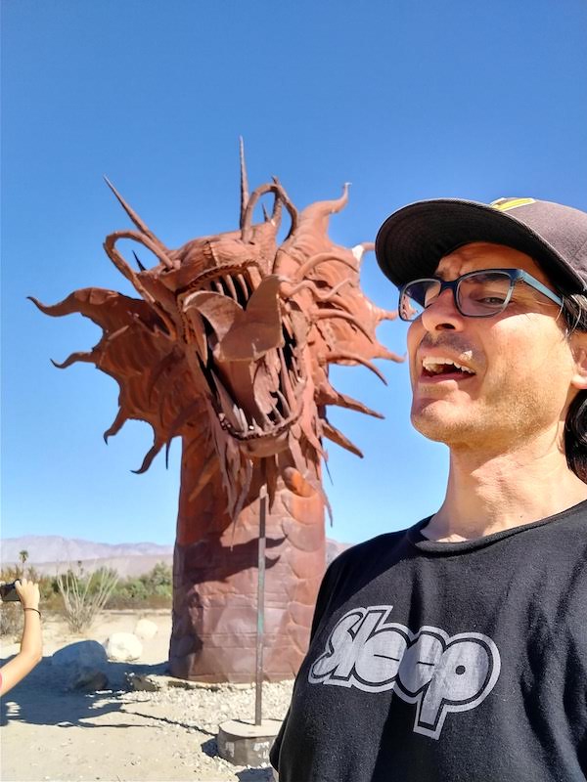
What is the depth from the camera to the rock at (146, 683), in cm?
642.6
